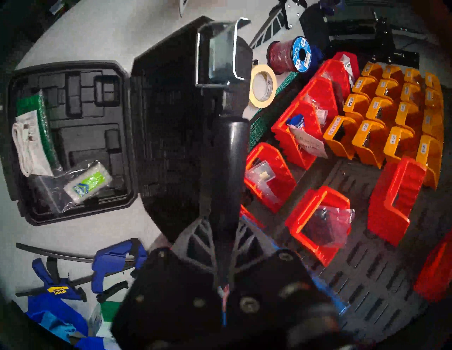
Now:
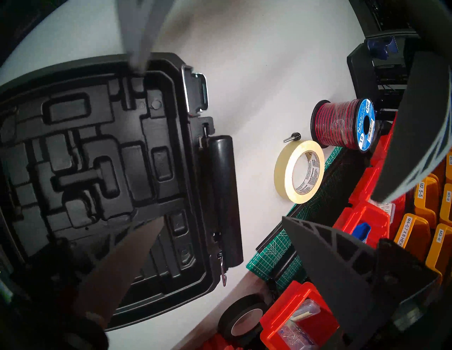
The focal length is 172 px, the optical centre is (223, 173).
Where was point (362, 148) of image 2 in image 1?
[299, 69]
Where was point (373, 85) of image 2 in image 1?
[324, 35]
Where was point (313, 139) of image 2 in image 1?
[267, 65]
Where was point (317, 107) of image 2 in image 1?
[271, 45]
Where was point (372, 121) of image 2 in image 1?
[308, 53]
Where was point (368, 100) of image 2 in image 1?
[303, 38]
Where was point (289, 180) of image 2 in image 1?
[250, 88]
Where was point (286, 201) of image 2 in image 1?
[251, 108]
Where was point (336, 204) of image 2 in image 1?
hidden
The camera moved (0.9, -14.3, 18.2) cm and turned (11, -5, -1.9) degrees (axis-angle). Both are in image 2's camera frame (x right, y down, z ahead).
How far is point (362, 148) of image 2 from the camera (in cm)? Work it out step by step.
Match in image 1: (299, 69)
Lens distortion: too large to triangulate
Estimated depth ≈ 26.9 cm
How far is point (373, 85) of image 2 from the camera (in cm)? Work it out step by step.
Match in image 1: (324, 35)
Lens distortion: too large to triangulate
Estimated depth ≈ 41.1 cm
